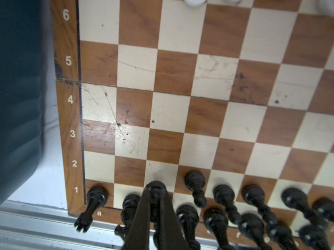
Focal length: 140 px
Let me know the depth of the board at [67, 108]. Give it in cm. Just the number.
Answer:
9.7
How far is the surface at [113, 138] from the board at [67, 108] (cm)? Just the number.
Answer:
4.0
Where along the depth axis is the surface at [53, 240], counting from the camera (cm)? Just the number.
Answer:
16.5
